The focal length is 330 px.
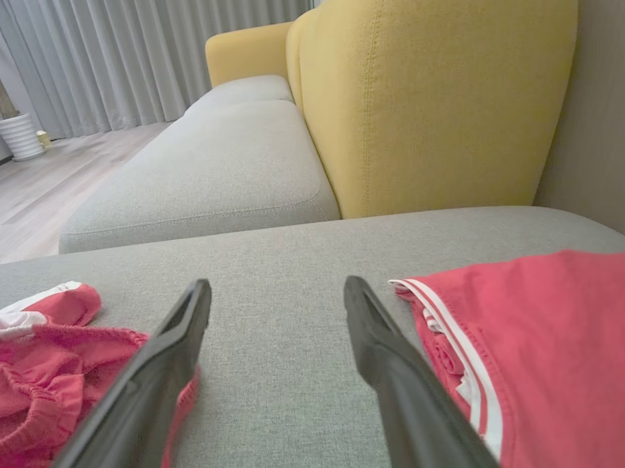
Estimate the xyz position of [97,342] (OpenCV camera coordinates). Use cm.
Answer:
(-15.9, 8.0, 22.0)

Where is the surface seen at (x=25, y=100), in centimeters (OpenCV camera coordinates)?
(-299.5, -142.2, 316.2)

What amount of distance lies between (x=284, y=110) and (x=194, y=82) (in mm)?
2676

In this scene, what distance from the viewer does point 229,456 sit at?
179mm

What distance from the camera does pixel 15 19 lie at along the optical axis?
2.921m

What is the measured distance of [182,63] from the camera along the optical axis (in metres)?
3.329

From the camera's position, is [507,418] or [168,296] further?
[168,296]

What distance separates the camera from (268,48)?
8.331 ft

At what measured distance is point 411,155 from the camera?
20.39 inches

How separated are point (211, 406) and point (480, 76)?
505mm

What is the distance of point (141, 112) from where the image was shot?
345.6 cm

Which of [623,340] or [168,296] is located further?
[168,296]

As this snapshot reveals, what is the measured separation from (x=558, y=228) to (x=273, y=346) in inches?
14.11

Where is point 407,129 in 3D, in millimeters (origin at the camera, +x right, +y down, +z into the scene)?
(133, -148, 500)

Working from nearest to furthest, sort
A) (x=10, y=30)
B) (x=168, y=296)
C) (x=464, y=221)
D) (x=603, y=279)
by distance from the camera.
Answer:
(x=603, y=279), (x=168, y=296), (x=464, y=221), (x=10, y=30)

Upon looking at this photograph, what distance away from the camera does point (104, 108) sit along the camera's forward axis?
3.409 metres

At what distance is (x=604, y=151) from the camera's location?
0.475m

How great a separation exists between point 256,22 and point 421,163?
343.4 cm

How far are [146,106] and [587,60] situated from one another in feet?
12.590

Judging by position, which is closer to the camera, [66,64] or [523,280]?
[523,280]

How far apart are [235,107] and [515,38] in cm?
110.7

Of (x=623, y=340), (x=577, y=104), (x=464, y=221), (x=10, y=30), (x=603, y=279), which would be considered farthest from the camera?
(x=10, y=30)

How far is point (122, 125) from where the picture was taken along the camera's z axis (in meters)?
3.505
